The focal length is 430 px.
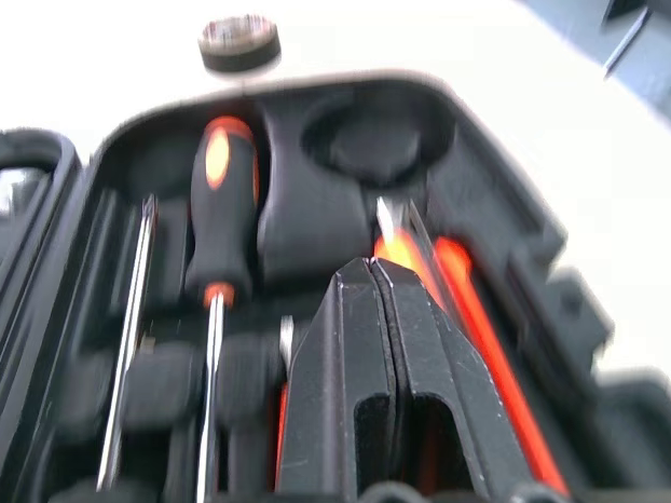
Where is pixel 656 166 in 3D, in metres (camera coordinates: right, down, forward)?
(0.130, -0.034, 0.171)

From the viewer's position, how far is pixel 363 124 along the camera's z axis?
173mm

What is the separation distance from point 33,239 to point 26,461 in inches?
2.75

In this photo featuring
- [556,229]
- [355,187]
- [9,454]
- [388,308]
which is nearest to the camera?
[388,308]

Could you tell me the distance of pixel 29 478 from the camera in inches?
3.59

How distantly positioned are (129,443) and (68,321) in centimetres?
4.1

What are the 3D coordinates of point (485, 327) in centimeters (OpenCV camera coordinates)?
(3.8, 1.9, 10.6)

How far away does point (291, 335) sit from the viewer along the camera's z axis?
0.373 ft

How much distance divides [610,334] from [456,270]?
39 mm

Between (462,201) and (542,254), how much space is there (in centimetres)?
3.0

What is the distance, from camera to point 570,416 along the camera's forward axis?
0.094 metres

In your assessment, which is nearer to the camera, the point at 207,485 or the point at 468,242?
the point at 207,485

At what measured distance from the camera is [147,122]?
0.565ft

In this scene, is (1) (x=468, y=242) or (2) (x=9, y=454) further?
(1) (x=468, y=242)

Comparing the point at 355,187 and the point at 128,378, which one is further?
the point at 355,187

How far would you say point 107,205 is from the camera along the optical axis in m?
0.149

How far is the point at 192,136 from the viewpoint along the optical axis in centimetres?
17.7

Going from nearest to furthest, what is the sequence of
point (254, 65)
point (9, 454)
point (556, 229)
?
point (9, 454)
point (556, 229)
point (254, 65)

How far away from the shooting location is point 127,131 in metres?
0.168

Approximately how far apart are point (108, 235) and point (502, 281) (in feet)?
0.405

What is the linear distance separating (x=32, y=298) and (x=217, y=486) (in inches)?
2.95

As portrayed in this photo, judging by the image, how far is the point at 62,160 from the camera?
6.29 inches

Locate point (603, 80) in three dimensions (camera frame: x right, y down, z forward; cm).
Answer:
(13.5, -8.6, 21.2)
